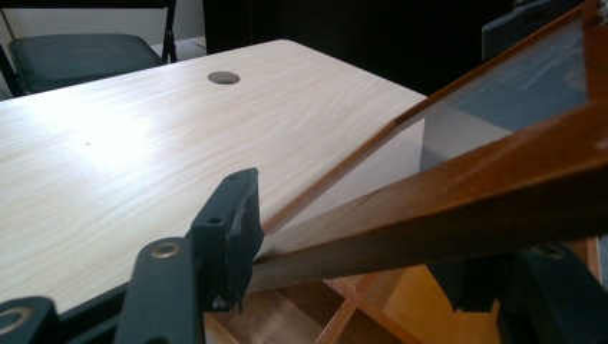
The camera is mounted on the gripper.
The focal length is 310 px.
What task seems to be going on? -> The robot seems to be opening or closing the clear-paneled lid of a wooden box with compartments.
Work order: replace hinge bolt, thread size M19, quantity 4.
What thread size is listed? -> The listed thread size is M19.
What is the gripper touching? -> The wooden frame of a lid
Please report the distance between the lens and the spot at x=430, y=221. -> 5.1cm
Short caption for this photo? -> Gripper at a wooden box's lid
